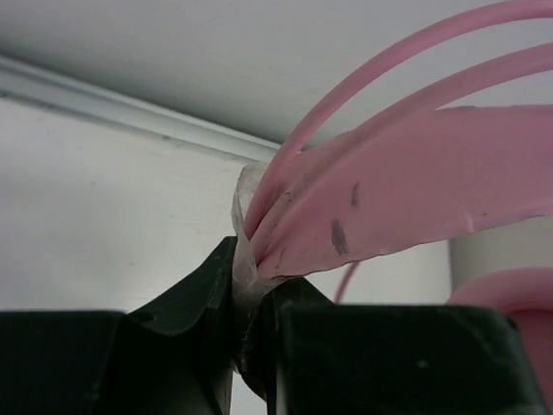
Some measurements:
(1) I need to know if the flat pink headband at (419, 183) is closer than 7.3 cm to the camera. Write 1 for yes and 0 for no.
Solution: 0
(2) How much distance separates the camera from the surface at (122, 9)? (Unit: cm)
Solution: 38.5 cm
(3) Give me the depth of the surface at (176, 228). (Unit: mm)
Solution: 509 mm
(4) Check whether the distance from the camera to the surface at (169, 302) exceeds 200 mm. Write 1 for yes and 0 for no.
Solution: 0
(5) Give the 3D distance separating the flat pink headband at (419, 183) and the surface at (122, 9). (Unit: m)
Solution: 0.402 m
